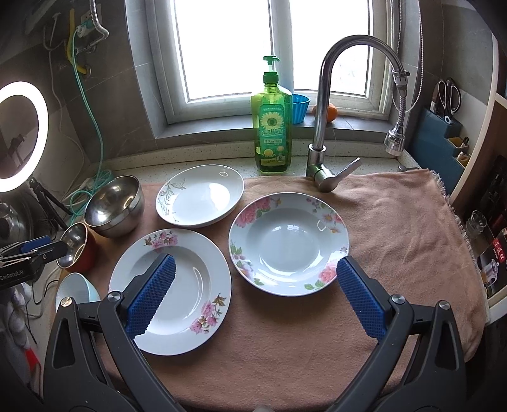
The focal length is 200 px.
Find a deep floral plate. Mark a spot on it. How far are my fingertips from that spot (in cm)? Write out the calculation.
Where the fingertips would meet: pixel (256, 253), depth: about 12.9 cm
Deep floral plate: pixel (199, 196), depth: about 39.4 cm
Forward = object depth - fingertip depth = 39.4 - 12.9 = 26.5 cm
Right of the fingertips: about -11.5 cm
Down from the fingertips: about -4.4 cm
Total distance = sqrt(forward^2 + right^2 + down^2) = sqrt(26.5^2 + (-11.5)^2 + (-4.4)^2) = 29.2 cm
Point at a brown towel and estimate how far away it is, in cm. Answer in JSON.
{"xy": [285, 354], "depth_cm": 18.5}
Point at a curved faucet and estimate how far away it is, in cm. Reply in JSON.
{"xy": [324, 179], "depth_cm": 35.3}
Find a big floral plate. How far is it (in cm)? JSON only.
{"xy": [287, 241], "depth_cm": 30.1}
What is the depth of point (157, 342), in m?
0.18
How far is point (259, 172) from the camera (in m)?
0.50
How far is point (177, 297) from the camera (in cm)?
24.0
